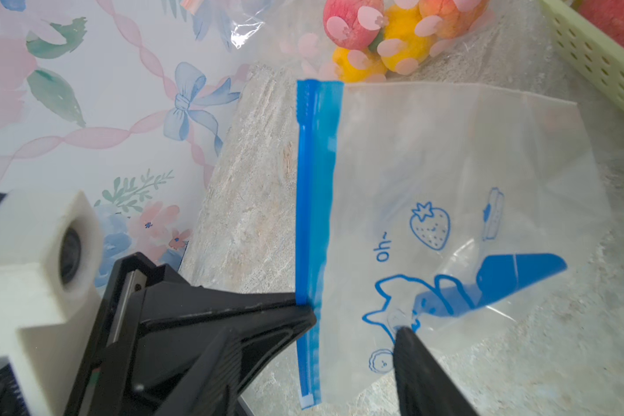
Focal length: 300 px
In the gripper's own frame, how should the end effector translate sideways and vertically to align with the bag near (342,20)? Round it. Right 0.02 meters / up 0.09 meters.
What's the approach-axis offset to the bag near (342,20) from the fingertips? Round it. Approximately 0.25 meters.
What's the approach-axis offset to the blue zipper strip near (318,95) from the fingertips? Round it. Approximately 0.04 meters.
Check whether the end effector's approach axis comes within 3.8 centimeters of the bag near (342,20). No.
